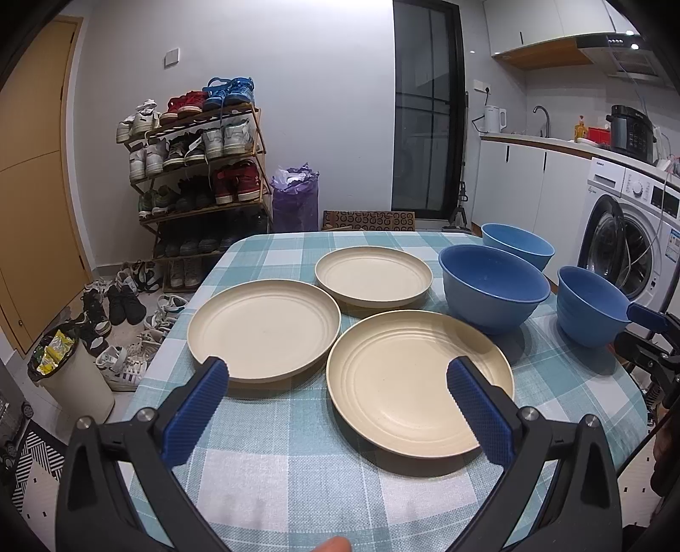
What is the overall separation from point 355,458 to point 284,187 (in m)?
0.951

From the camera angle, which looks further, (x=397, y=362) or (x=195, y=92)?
(x=195, y=92)

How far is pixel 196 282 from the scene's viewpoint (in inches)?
47.87

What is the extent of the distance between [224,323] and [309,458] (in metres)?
0.217

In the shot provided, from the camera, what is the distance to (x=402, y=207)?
204.3cm

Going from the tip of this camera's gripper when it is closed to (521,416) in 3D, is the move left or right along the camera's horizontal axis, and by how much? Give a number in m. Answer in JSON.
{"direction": "right", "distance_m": 0.059}

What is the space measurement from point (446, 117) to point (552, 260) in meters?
1.349

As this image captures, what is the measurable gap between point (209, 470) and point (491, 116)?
7.770ft

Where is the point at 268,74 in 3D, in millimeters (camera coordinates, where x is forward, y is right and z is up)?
(937, -338, 1006)

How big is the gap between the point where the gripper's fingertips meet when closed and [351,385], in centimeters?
13.3

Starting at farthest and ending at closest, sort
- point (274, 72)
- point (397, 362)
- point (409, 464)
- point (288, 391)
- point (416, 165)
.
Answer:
point (416, 165) → point (274, 72) → point (397, 362) → point (288, 391) → point (409, 464)

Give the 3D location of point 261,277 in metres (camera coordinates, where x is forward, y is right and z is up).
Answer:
(0.460, -0.140, 0.008)

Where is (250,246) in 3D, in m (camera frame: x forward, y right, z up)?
(0.591, -0.209, 0.084)

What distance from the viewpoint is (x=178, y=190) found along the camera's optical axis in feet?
3.542

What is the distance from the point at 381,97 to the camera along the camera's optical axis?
1045 millimetres

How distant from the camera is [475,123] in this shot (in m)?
1.626

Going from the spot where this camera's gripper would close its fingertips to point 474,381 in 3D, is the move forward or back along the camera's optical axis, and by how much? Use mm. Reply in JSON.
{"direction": "back", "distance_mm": 46}

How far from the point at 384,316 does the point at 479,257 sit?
0.651ft

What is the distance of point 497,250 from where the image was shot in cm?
36.7

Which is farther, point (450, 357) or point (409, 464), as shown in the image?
point (450, 357)

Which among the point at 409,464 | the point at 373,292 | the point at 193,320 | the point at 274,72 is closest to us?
the point at 409,464

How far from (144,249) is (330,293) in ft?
5.315

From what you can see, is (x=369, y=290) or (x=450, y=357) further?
(x=369, y=290)

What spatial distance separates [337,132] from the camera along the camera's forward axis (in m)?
1.131

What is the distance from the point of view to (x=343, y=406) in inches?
8.30

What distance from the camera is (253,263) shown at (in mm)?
511

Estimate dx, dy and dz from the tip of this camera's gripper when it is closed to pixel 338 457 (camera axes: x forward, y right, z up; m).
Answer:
(0.054, 0.001, -0.114)
